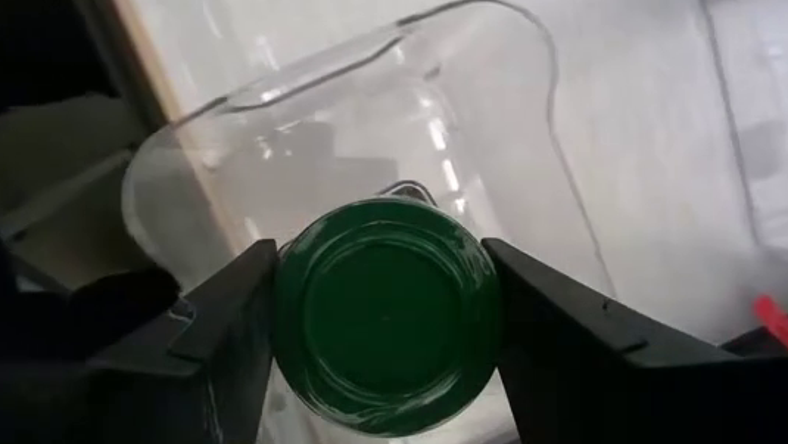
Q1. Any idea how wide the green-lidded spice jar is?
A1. 4.5 centimeters

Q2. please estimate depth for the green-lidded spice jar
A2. 8.8 centimeters

